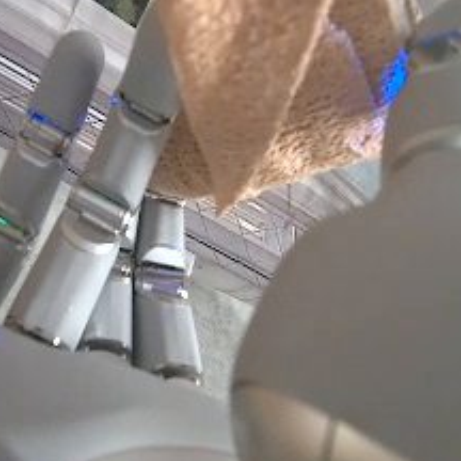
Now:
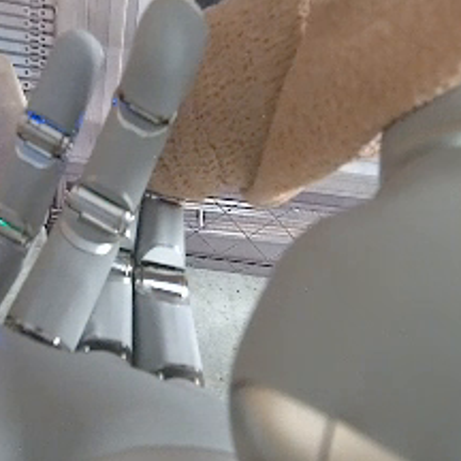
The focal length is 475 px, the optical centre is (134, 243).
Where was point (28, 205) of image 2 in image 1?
moved
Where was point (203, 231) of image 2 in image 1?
hidden
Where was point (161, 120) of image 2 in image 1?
moved
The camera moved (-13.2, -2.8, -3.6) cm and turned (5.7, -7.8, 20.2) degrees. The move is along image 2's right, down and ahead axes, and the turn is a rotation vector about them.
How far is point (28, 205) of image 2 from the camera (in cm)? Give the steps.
Match in image 1: it moved, so can't triangulate
Depth by eye ≈ 11.9 cm
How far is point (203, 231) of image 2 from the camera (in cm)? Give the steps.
Match in image 1: hidden, so can't triangulate
Depth by eye ≈ 65.1 cm
